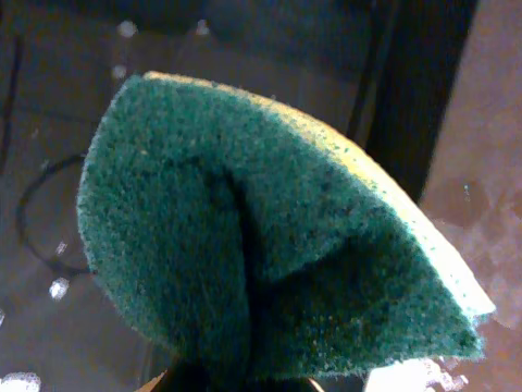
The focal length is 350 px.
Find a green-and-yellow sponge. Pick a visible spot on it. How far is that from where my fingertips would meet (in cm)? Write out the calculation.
Where the fingertips would meet: pixel (234, 321), depth ~ 9.5 cm
Green-and-yellow sponge: pixel (274, 262), depth ~ 6.7 cm
Forward = object depth - fingertip depth = 6.7 - 9.5 = -2.8 cm
Right of the fingertips ~ 0.8 cm
Down from the fingertips ~ -2.1 cm
Distance = sqrt(forward**2 + right**2 + down**2) = sqrt((-2.8)**2 + 0.8**2 + (-2.1)**2) = 3.6 cm
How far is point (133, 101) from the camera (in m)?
0.071
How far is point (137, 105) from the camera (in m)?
0.071
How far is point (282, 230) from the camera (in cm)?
6.6
